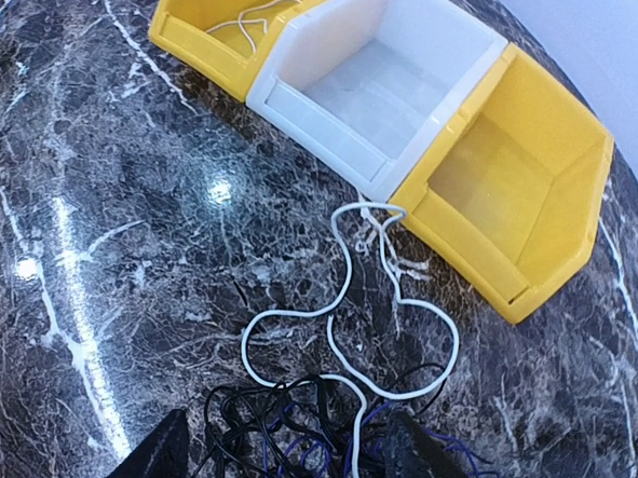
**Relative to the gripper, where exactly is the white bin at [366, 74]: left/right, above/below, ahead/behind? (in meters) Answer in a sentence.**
Using the gripper's own axes, the move from the fingertips to the white bin at [366, 74] is 0.070 m to the right, 0.090 m up and 0.273 m forward.

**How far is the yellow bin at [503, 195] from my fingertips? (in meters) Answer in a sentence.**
From the fingertips, the distance to the yellow bin at [503, 195] comes to 0.267 m.

